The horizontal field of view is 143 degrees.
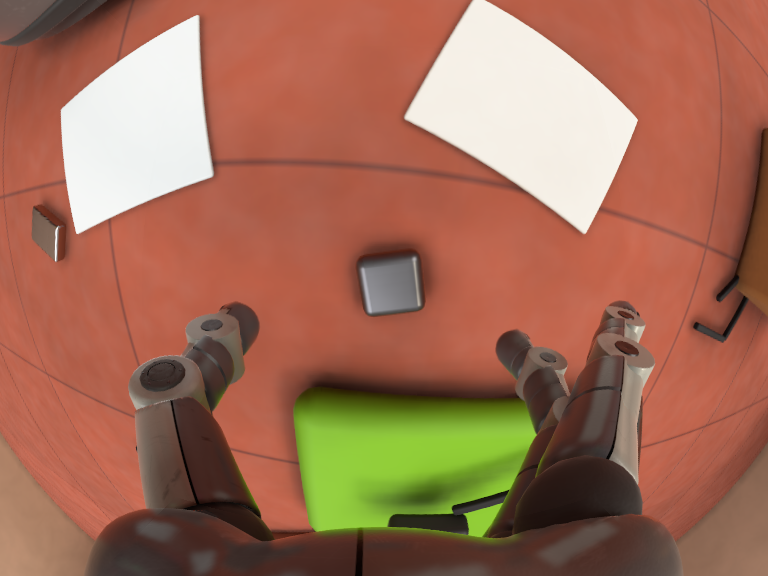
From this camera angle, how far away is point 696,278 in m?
0.240

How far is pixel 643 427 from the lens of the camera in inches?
12.91

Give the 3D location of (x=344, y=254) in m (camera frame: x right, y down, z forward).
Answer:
(-0.031, -0.026, 0.240)

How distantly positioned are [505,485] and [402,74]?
16.08 inches

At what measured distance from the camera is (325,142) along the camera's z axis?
0.209 meters

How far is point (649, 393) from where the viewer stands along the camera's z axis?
301mm

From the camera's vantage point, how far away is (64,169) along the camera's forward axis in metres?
0.202

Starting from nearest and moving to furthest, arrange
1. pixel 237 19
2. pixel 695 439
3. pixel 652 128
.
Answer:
pixel 237 19, pixel 652 128, pixel 695 439

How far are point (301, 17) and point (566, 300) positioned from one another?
333 millimetres

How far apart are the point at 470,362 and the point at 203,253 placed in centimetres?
26.3

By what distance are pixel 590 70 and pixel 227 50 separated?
30.6cm

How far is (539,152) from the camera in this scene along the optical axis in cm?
20.3

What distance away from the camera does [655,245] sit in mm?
229

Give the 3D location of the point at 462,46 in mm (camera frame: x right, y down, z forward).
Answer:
(58, -179, 175)

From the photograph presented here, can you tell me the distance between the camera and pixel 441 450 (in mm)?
252

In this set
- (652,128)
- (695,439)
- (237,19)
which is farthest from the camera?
(695,439)

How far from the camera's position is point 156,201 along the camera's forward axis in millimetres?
222

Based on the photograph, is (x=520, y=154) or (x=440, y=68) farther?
(x=520, y=154)

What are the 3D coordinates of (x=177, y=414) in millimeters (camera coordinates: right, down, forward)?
(-60, 37, 70)

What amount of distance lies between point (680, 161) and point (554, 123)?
17.5 cm

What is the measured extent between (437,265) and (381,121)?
0.119 m

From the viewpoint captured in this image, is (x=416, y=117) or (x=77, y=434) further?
(x=77, y=434)

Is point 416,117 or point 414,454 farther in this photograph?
point 414,454
